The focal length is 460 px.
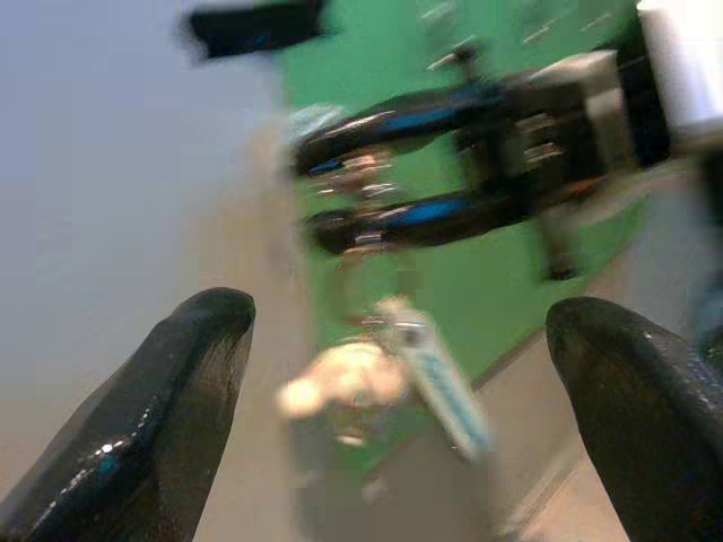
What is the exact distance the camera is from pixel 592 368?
0.273 ft

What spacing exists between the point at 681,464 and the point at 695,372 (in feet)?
0.043

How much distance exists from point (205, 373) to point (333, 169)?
92 millimetres

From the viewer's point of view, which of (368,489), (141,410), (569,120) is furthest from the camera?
(368,489)

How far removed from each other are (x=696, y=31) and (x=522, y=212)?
0.216ft

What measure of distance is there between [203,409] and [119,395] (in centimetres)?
1.4

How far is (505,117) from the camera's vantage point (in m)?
0.145

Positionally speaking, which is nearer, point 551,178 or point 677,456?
point 677,456

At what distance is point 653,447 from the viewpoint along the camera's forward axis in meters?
0.068

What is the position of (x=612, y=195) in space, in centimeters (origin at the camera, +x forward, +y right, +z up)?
(15.1, 8.2, 2.4)

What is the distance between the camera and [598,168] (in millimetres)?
141

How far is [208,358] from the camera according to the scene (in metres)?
0.074

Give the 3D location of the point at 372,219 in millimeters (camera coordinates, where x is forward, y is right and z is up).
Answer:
(145, 2, 15)

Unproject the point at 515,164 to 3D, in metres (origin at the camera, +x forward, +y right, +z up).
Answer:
(0.150, 0.049, 0.034)

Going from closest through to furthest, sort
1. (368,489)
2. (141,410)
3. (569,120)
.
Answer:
(141,410) → (569,120) → (368,489)

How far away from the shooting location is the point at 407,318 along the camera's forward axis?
14.8 centimetres

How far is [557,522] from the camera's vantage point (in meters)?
0.826

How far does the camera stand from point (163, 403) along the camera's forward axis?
0.062 meters

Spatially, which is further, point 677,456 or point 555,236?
point 555,236

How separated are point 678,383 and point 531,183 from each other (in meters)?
0.097

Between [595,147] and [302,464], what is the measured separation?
250mm

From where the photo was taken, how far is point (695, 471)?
5.9 centimetres

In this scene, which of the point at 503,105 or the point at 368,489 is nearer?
the point at 503,105
